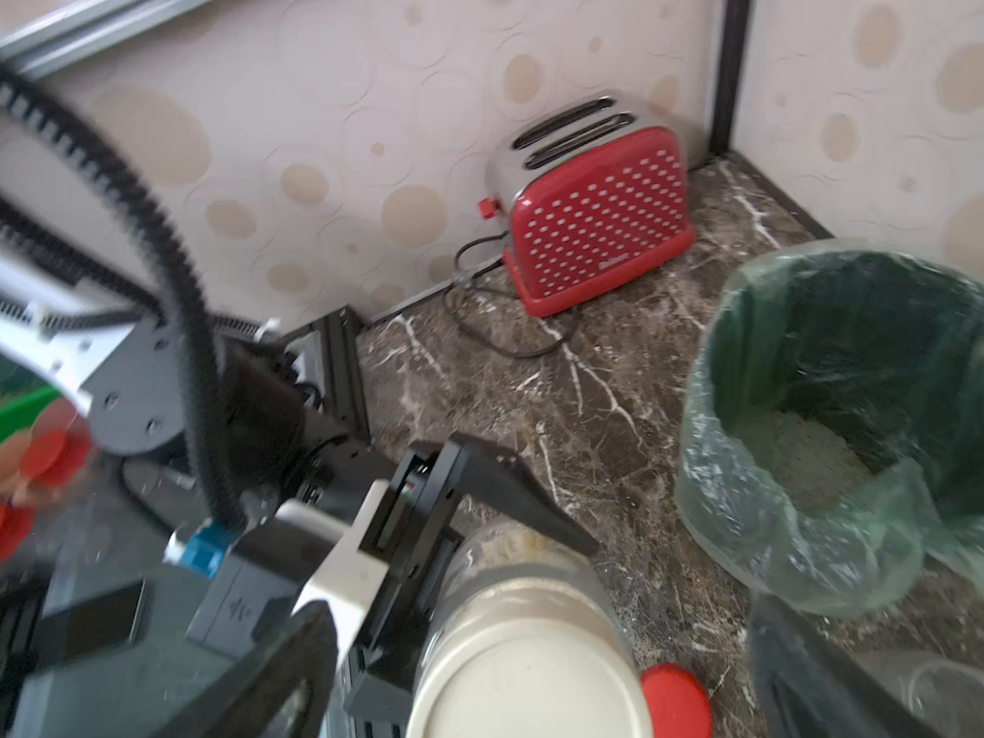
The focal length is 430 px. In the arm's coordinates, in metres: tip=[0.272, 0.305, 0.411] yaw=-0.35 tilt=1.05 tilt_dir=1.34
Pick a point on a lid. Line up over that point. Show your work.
Lid: at (527, 690)
Going straight down, the gripper lands at: (573, 637)
Gap right in the picture ≈ -0.016 m
Gap up in the picture ≈ -0.013 m
Picture right, in the arm's axes = (cos(yaw), sin(yaw)) = (cos(-0.35), sin(-0.35)) = (0.939, -0.343)
Picture up, in the arm's axes = (-sin(yaw), cos(yaw)) = (0.343, 0.939)
Move = gap right × picture right + gap up × picture up = -0.016 × (0.939, -0.343) + (-0.013) × (0.343, 0.939) = (-0.019, -0.007) m
Goal = tip + move = (0.272, 0.305) + (-0.019, -0.007) = (0.253, 0.298) m
Distance to move = √((-0.019)² + (-0.007)²) = 0.02025 m
Lined up already (within 0.02 m)? 0.02025 ≥ 0.02, so no
